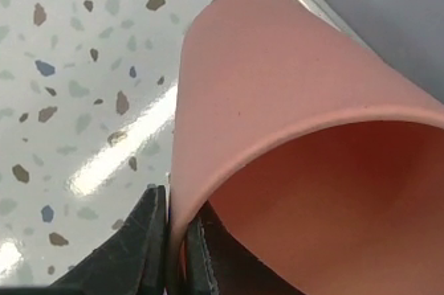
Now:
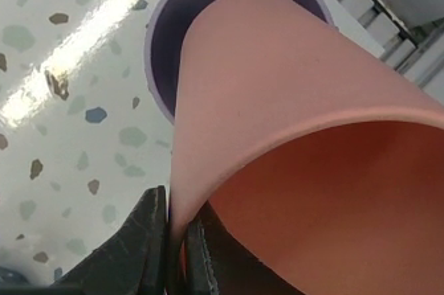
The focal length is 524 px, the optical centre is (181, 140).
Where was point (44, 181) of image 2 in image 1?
hidden
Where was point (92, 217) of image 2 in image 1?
hidden
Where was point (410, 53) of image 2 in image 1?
out of view
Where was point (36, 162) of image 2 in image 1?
hidden
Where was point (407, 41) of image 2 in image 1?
out of view
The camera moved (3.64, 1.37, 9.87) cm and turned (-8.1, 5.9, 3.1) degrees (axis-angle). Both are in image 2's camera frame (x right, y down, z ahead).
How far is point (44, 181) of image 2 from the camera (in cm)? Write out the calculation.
Match in image 1: hidden, so can't triangulate
Depth by eye ≈ 38.8 cm
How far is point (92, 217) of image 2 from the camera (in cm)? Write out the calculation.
Match in image 1: hidden, so can't triangulate
Depth by eye ≈ 39.2 cm
